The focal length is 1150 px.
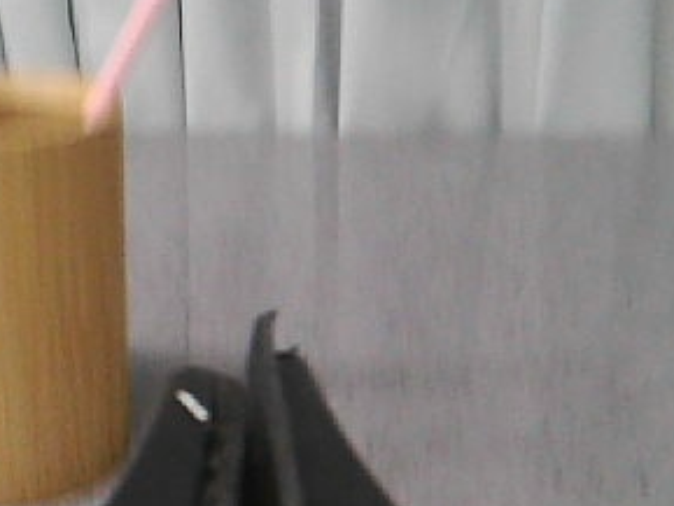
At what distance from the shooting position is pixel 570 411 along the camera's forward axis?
1.537 ft

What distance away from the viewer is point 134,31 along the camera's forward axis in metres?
0.381

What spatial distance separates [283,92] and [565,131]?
0.197m

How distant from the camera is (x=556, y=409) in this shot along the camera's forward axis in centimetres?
46.8

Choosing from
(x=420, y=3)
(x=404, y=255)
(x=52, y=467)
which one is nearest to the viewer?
(x=52, y=467)

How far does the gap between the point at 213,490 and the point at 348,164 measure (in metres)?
0.669

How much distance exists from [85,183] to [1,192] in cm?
2.8

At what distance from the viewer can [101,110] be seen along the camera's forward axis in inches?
14.67

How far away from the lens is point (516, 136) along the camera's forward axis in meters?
0.814

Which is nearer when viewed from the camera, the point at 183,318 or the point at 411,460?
the point at 411,460

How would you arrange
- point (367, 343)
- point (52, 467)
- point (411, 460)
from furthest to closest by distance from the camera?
point (367, 343)
point (411, 460)
point (52, 467)

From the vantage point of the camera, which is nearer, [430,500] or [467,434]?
[430,500]

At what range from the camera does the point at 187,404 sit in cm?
10.4

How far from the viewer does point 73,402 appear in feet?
1.279

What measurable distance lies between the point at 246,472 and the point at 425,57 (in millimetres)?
718

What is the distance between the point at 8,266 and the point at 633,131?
55.2cm

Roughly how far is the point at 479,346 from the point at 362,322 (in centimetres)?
5.3

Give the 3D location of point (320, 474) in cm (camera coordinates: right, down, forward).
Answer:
(-0.1, 1.7, 9.2)

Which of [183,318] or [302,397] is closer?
[302,397]

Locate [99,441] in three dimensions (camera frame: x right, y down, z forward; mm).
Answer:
(-83, 66, 405)

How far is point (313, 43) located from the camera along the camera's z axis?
2.594 feet

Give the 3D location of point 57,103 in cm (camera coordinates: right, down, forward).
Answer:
(-10.3, -5.5, 41.3)

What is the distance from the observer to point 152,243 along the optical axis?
2.030 feet
